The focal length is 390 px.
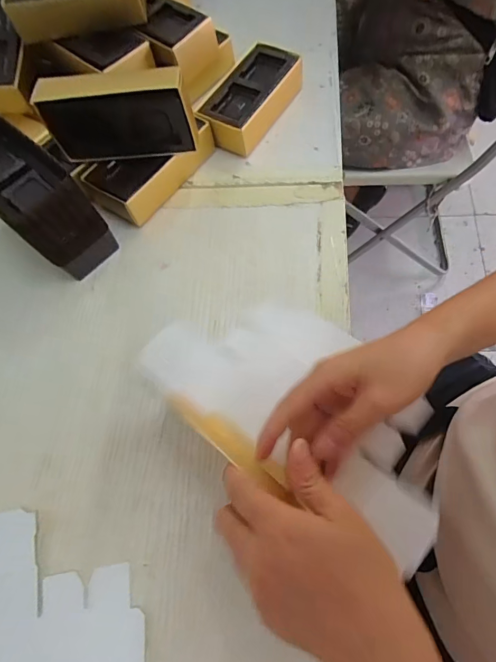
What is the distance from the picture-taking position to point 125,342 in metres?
0.340

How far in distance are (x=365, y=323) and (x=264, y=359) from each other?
84.1cm

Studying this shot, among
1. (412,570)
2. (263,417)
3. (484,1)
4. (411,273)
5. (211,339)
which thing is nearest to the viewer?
(412,570)

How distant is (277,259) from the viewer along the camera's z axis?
354 mm

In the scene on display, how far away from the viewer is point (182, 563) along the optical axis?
263 mm

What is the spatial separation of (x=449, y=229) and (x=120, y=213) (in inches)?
42.45

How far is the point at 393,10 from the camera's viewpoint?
2.088 ft

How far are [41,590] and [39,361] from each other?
16.9 cm

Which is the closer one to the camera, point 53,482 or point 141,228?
point 53,482

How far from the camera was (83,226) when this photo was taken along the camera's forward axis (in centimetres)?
34.0

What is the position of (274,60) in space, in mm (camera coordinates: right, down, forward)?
(32, -271, 412)

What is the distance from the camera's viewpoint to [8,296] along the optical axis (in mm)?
385

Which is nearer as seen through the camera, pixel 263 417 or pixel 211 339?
pixel 263 417

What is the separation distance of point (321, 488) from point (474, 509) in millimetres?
130

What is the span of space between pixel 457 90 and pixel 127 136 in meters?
0.568

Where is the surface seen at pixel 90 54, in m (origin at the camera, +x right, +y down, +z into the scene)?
(-0.135, -0.245, 0.387)

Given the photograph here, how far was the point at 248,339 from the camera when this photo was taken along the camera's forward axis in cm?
32.4

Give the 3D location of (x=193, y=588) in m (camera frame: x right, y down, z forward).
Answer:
(-0.033, 0.169, 0.254)

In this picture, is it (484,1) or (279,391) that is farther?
(484,1)

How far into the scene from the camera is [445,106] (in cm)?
64.8

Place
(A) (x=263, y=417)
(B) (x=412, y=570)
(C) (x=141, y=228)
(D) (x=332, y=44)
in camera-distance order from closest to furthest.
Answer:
(B) (x=412, y=570) < (A) (x=263, y=417) < (C) (x=141, y=228) < (D) (x=332, y=44)

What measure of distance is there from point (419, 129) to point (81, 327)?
2.111 ft

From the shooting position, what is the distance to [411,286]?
3.737ft
